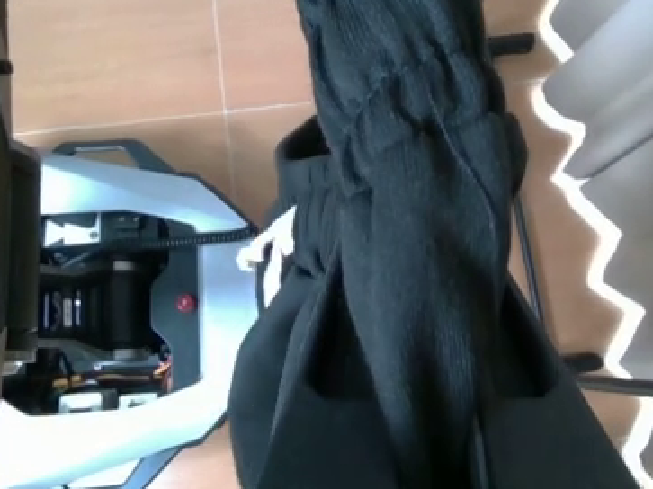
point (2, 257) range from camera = 0.41 metres.
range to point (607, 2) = 1.12 metres.
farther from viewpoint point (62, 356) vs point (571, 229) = Point (571, 229).
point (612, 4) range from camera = 1.10 metres.
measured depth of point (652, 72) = 1.02 metres.
